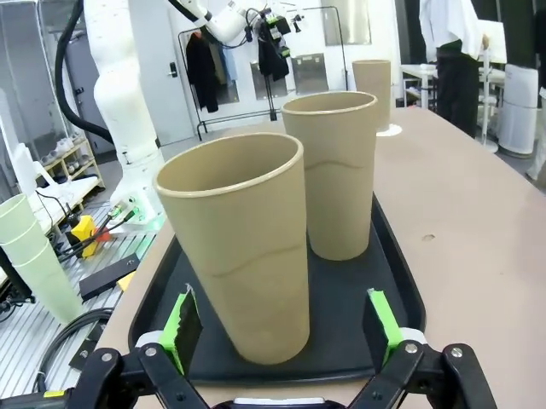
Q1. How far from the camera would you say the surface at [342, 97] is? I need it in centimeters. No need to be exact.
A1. Close to 29 cm.

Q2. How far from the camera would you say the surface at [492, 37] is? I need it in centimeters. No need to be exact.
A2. Close to 200 cm.

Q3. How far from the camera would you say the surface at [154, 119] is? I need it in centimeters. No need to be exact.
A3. Close to 382 cm.

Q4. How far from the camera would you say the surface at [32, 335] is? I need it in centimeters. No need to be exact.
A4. Close to 45 cm.

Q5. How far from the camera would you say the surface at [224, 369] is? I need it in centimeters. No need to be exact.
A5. Close to 22 cm.

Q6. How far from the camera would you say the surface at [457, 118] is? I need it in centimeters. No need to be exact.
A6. Close to 182 cm.

